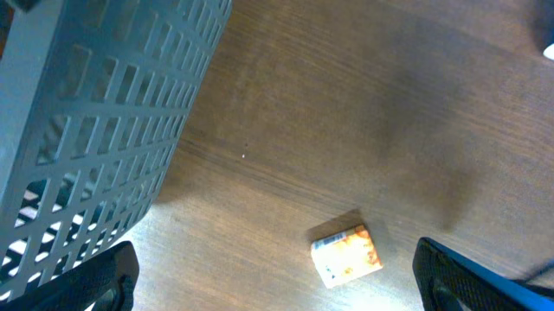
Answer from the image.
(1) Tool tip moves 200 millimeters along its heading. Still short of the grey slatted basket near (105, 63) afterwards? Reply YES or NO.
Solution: NO
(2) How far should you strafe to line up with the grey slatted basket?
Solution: left 94 millimeters
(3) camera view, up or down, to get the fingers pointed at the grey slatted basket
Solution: up
